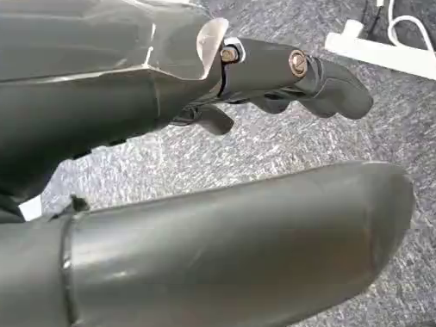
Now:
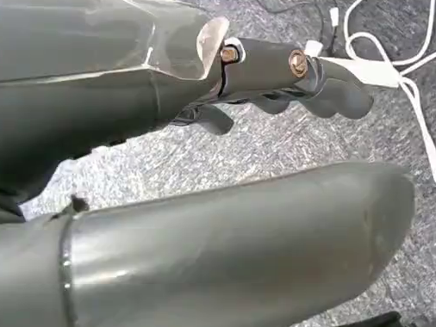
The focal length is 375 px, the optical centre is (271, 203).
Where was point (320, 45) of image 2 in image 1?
[361, 25]
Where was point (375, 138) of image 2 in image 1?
[406, 131]
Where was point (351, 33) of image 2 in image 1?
[395, 16]
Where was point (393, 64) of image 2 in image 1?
out of view
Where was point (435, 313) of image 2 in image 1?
out of view
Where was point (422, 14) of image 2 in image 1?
out of view
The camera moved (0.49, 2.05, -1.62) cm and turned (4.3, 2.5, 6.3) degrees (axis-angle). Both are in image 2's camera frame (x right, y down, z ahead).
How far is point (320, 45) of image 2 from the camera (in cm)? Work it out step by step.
Same point in image 1: (361, 25)
Lens distortion: small
Corrected for the turn = (361, 25) rotated by (-4.3, -2.5, -6.3) degrees = (324, 52)
Disparity in y = 52 - 45 = 7 px, too small to triangulate
Depth ≈ 76.0 cm
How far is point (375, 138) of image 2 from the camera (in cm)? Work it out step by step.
Same point in image 1: (406, 131)
Lens distortion: small
Corrected for the turn = (406, 131) rotated by (-4.3, -2.5, -6.3) degrees = (379, 148)
Disparity in y = 148 - 138 = 10 px
Pixels from centre = 148 - 203 = -55 px
Depth = (focal length × move down - pixels from centre × move ahead) / disparity = (375 × 2.05 - (-55) × (-1.62)) / 10 = (768.75 - 89.1) / 10 = 679.65 / 10 = 68.0 cm
